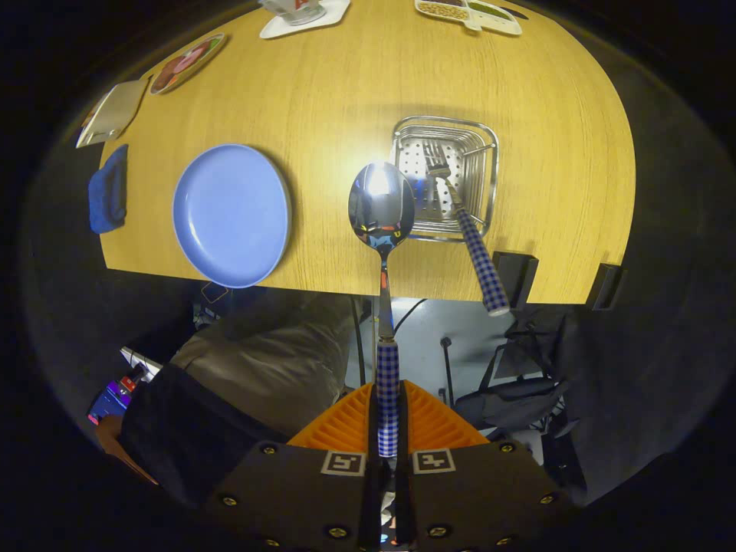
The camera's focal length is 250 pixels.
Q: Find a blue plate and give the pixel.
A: <231, 215>
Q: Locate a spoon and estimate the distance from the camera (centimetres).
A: <382, 207>, 14 cm
